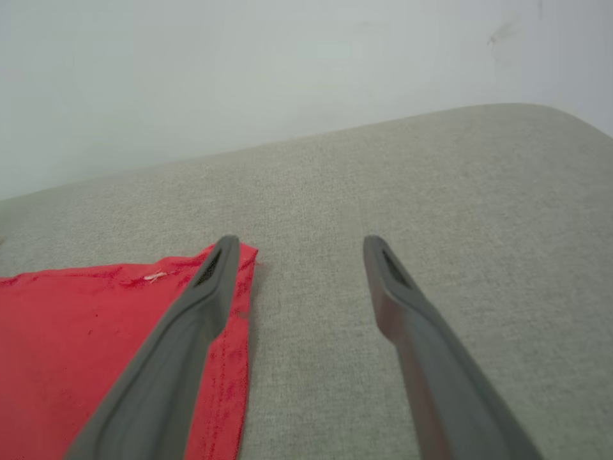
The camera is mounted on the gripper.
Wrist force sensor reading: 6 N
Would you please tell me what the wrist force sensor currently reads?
The wrist force sensor reads 6 N.
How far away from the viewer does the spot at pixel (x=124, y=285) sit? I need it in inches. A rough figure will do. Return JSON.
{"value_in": 9}
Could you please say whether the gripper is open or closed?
The gripper is open, with a clear gap between its two fingers.
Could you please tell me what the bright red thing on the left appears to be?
It appears to be a piece of red cloth lying flat on the grey surface.
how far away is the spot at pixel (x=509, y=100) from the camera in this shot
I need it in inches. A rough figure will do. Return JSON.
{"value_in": 21}
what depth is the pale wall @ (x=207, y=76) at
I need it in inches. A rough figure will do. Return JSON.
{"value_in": 19}
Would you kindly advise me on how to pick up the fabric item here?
Pinch it gently at an edge or corner and lift it slowly so that it doesn't bunch up or slip.
